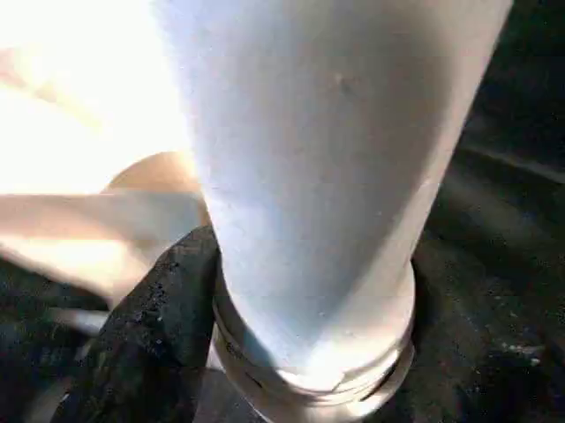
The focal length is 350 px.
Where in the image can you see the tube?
[326,175]

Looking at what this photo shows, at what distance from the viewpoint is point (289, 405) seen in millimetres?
85
